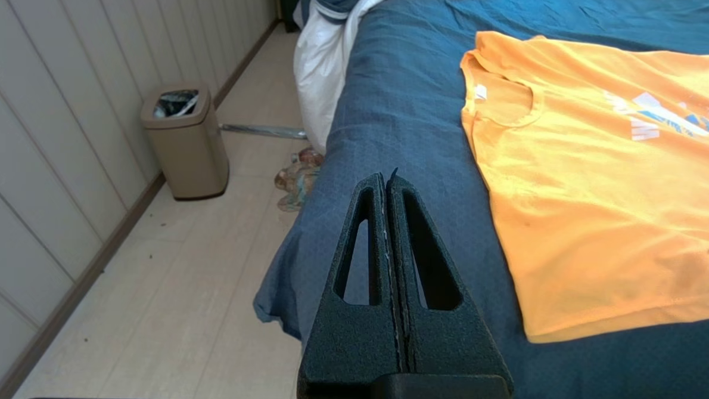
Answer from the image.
The camera sees the surface at 569,280 at a depth of 0.34 m.
From the look of it, the surface at 187,149 is 1.04 m from the camera.
Of the two, the surface at 583,237 and the surface at 101,325, the farther is the surface at 101,325.
Of the surface at 649,182 and the surface at 162,155, the one with the larger depth is the surface at 162,155.
The surface at 272,273 is at a depth of 0.41 m.
As the crow flies, the surface at 187,149 to the surface at 101,325 is 0.47 m.
